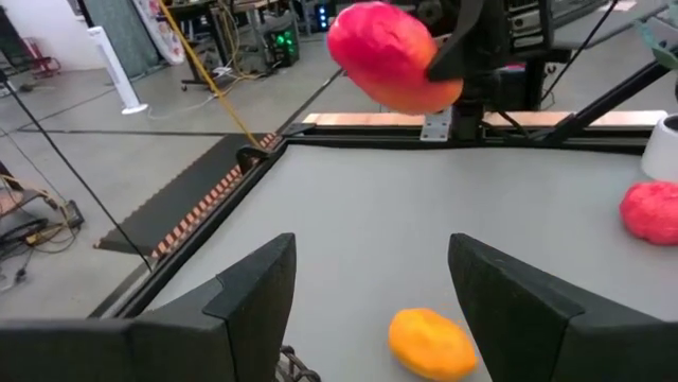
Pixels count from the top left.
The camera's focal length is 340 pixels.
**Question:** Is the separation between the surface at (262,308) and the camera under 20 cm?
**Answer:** Yes

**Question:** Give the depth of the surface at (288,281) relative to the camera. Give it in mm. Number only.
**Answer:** 94

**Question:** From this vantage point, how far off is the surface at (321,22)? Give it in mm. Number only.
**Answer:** 5645

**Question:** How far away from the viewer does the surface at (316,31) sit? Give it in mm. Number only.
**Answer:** 5798

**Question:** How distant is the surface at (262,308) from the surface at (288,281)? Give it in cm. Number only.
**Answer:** 1.9

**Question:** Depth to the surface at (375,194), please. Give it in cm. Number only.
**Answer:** 54.9

